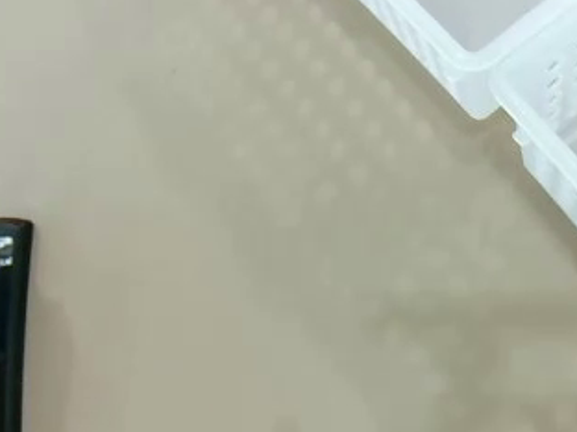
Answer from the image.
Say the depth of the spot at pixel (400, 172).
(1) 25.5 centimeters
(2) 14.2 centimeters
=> 1
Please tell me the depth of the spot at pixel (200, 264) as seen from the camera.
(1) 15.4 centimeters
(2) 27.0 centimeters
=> 2
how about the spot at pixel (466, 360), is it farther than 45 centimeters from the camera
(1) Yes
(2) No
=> 2
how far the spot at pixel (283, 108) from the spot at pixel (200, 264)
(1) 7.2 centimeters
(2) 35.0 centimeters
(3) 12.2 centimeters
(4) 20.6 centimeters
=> 1
